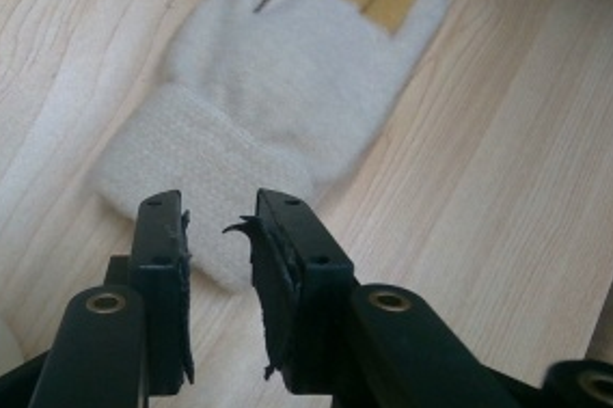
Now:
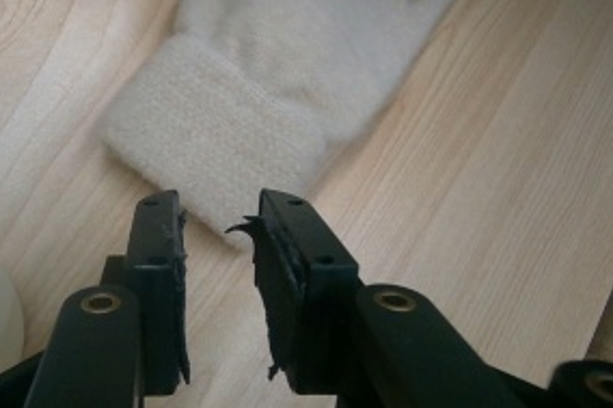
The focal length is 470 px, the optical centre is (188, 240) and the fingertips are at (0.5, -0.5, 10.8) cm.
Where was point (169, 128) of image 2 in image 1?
[161, 177]
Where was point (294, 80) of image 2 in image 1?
[281, 125]
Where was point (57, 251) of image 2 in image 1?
[56, 298]
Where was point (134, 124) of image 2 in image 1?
[127, 174]
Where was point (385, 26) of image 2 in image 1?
[368, 66]
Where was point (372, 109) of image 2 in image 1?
[357, 147]
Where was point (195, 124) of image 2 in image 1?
[186, 171]
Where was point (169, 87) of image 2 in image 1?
[160, 136]
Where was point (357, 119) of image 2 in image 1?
[343, 159]
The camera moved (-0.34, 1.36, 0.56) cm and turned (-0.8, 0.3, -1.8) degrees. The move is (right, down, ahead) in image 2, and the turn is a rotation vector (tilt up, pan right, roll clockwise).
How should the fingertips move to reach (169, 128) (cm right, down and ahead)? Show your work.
Match in image 1: (161, 177)
Lens distortion: small
Without the rotation = (161, 177) rotated by (0.8, -0.3, 1.8) degrees = (161, 169)
Shift in y = 169 − 128 = 41 px
Pixels from centre = 169 − 240 = -71 px
Depth = (focal length × move down − pixels from centre × move ahead) / shift = (470 × 1.36 − (-71) × 0.56) / 41 = (639.2 − (-39.76)) / 41 = 678.96 / 41 = 16.6 cm
Right of the camera = (x − centre x) × depth / focal length = (169 − 188) × 16.6 / 470 = -0.7 cm
Down from the camera = (y − centre y) × depth / focal length = (128 − 240) × 16.6 / 470 = -4.0 cm
Offset = (right, down, depth) − fingertips = (-0.7, -4.0, 16.6) − (0.5, -0.5, 10.8) = (-1.2, -3.5, 5.8) cm
Between the fingers? no
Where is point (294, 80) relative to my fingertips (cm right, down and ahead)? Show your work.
Match in image 1: (281, 125)
Lens distortion: small
Without the rotation = (281, 125) rotated by (0.8, -0.3, 1.8) degrees = (282, 121)
Shift in y = 121 − 80 = 41 px
Pixels from centre = 121 − 240 = -119 px
Depth = (focal length × move down − pixels from centre × move ahead) / shift = (470 × 1.36 − (-119) × 0.56) / 41 = (639.2 − (-66.64)) / 41 = 705.84 / 41 = 17.2 cm
Right of the camera = (x − centre x) × depth / focal length = (294 − 188) × 17.2 / 470 = 3.9 cm
Down from the camera = (y − centre y) × depth / focal length = (80 − 240) × 17.2 / 470 = -5.9 cm
Offset = (right, down, depth) − fingertips = (3.9, -5.9, 17.2) − (0.5, -0.5, 10.8) = (3.4, -5.4, 6.4) cm
Between the fingers? no
